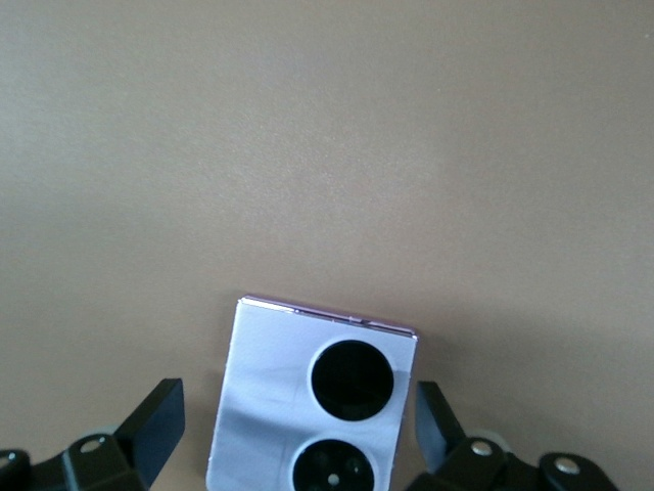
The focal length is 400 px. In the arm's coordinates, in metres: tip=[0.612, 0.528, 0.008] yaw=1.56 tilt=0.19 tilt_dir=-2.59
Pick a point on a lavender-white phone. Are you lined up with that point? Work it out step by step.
Lavender-white phone: pixel (312, 404)
Spot straight below the gripper: (303, 391)
Offset right in the image ≈ 0.004 m
Offset up in the image ≈ -0.004 m
Image right, in the arm's axes = (cos(yaw), sin(yaw)) = (cos(1.56), sin(1.56)) = (0.011, 1.000)
Image up, in the arm's axes = (-sin(yaw), cos(yaw)) = (-1.000, 0.011)
Move = offset right · image right + offset up · image up = 0.004 · (0.011, 1.000) + (-0.004) · (-1.000, 0.011) = (0.004, 0.004) m
New position = tip + move = (0.612, 0.528) + (0.004, 0.004) = (0.616, 0.532) m
Distance to move = √(0.004² + 0.004²) = 0.006 m
Lined up (within 0.02 m)? 0.006 < 0.02, so yes
